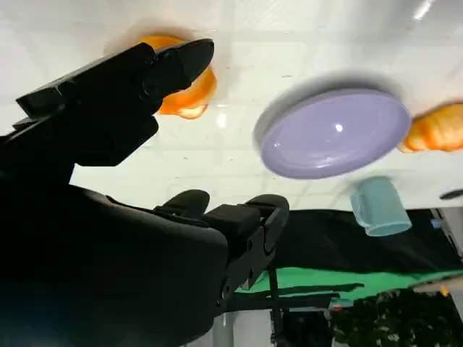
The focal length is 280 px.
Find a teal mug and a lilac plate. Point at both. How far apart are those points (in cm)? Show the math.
Teal mug: pixel (379, 207), depth: about 52.1 cm
Lilac plate: pixel (333, 134), depth: about 40.6 cm
Gap in the image plane: about 17.3 cm
Depth gap = 52.1 - 40.6 = 11.5 cm
Total distance = sqrt(gap in the image plane^2 + depth gap^2) = sqrt(17.3^2 + 11.5^2) = 20.8 cm
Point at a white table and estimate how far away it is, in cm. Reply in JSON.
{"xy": [216, 151], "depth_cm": 42.2}
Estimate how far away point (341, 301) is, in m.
1.402
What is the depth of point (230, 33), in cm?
25.7
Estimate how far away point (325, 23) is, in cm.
25.7
